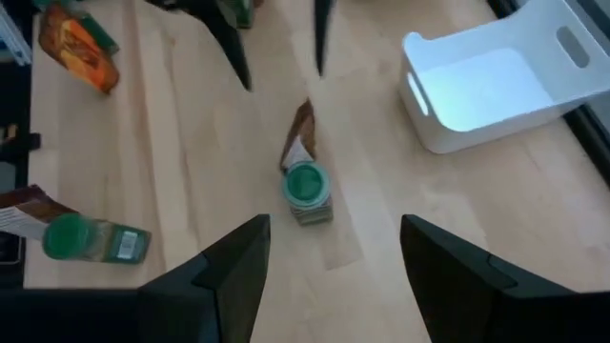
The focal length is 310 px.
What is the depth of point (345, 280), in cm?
35.3
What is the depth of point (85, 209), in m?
0.413
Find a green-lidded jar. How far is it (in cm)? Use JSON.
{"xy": [83, 238], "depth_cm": 28.9}
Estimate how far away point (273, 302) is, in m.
0.353
